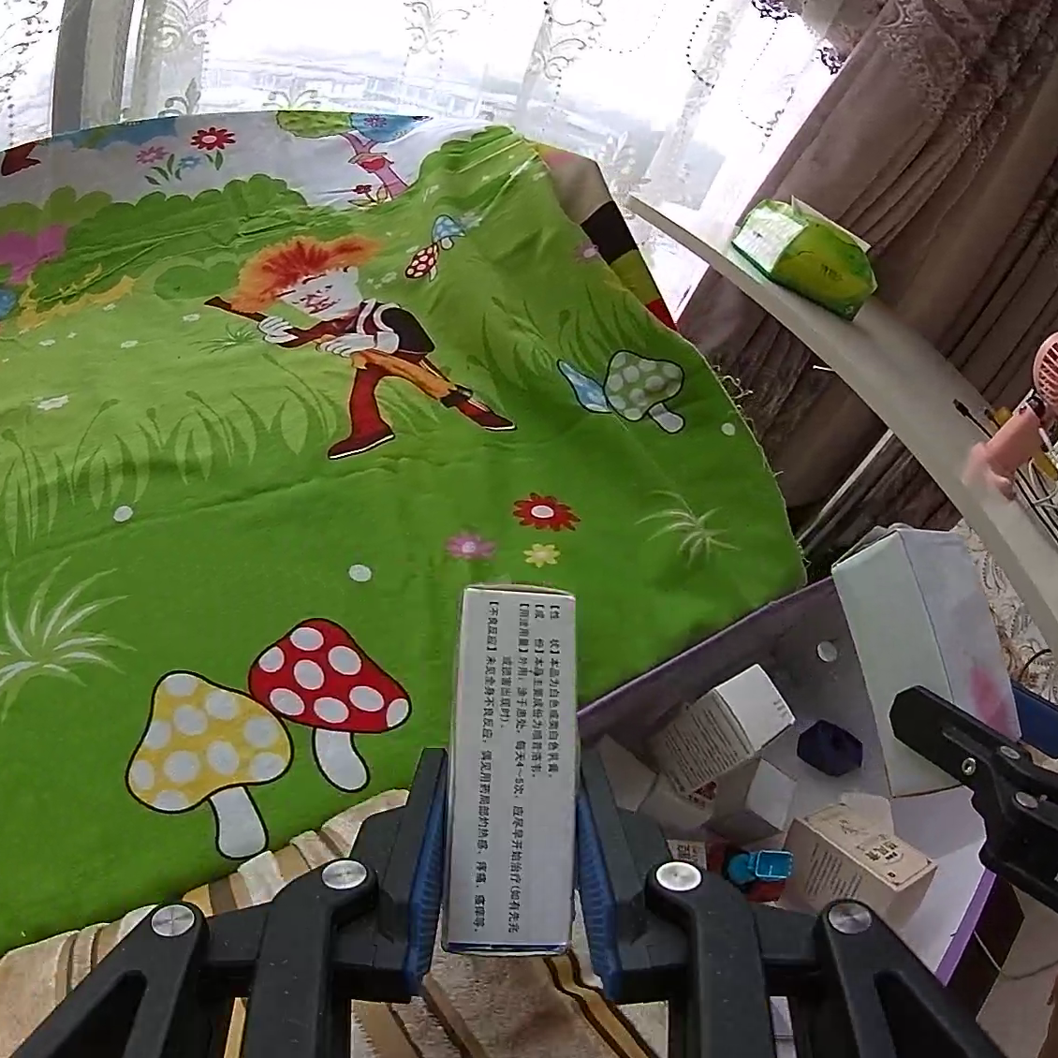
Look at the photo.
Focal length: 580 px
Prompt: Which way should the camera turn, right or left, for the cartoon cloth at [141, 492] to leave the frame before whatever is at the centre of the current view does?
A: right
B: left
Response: A: right

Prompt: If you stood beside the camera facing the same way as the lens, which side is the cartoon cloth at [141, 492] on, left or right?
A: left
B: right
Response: A: left

